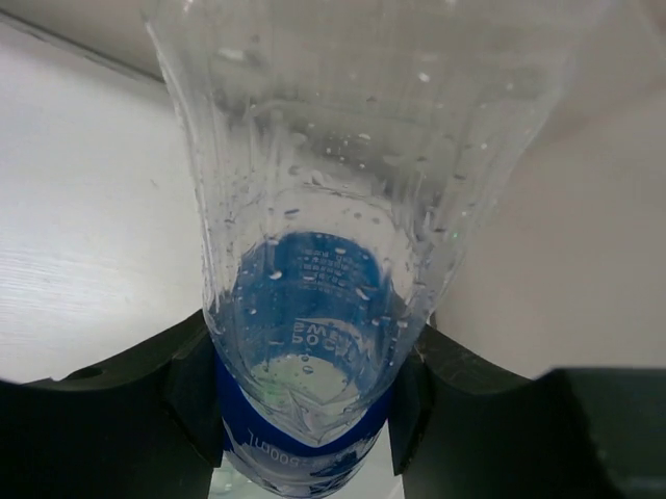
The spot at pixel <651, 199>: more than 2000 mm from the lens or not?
No.

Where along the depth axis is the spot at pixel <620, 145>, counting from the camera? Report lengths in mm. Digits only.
755

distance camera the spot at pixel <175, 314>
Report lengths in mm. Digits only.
560

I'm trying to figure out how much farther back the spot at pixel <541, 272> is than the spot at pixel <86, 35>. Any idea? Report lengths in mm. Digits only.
266

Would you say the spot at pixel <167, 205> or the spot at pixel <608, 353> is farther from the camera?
spot at pixel <608, 353>

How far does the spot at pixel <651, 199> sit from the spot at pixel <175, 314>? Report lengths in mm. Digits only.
810

